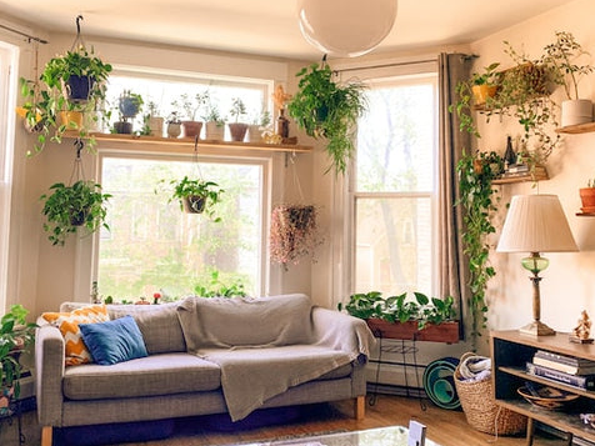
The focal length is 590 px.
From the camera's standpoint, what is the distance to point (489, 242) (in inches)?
167

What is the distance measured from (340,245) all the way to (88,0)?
2490mm

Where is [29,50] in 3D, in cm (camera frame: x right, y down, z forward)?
(-184, -118, 396)

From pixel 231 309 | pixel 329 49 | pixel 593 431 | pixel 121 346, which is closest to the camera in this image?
pixel 329 49

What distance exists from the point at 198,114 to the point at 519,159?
7.66 ft

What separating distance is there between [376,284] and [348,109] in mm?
1351

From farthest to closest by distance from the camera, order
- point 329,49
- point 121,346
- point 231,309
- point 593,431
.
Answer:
point 231,309 → point 121,346 → point 593,431 → point 329,49

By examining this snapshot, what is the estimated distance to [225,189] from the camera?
4605 millimetres

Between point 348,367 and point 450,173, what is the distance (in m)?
1.56

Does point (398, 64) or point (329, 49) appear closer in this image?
point (329, 49)

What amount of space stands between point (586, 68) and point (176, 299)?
313cm

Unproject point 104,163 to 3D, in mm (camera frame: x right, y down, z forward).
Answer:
(-1421, -441, 4289)

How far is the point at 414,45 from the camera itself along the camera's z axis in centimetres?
444

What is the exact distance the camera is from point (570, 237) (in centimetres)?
333

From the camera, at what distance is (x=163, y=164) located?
4.46 m

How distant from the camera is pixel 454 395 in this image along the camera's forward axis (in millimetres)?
4087

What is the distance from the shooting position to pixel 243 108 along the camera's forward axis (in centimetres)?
456

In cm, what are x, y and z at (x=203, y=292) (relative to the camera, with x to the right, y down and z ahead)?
(-70, 52, 438)

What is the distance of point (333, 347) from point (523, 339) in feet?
3.91

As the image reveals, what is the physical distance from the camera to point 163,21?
12.9 ft

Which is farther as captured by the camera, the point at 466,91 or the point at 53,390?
the point at 466,91

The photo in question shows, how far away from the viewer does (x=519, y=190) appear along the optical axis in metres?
4.00
